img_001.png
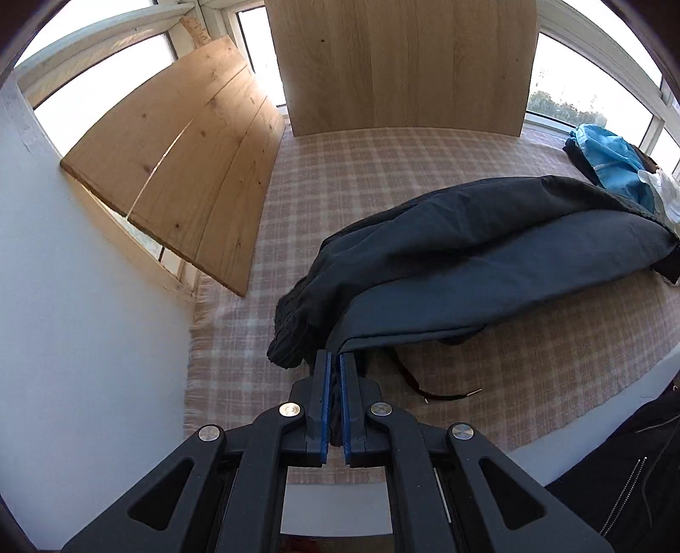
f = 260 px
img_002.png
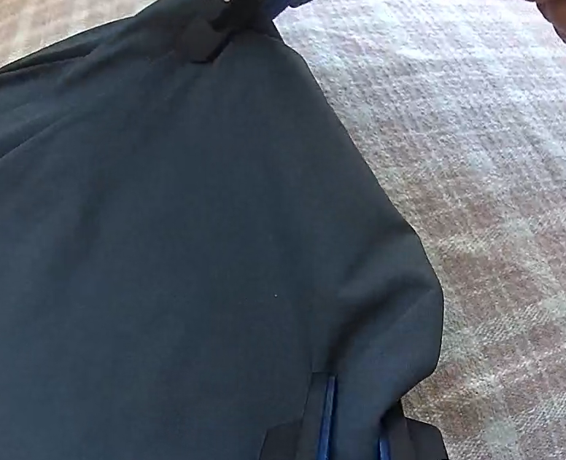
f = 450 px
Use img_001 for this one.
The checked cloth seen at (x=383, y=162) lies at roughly 388 mm from the camera.
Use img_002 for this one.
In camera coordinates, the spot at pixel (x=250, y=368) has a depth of 144 mm.
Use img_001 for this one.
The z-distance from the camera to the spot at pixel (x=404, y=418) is 71 mm.
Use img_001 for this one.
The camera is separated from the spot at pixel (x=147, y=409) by 179 mm.
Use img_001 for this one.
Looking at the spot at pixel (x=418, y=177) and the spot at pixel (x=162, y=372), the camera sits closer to the spot at pixel (x=162, y=372).
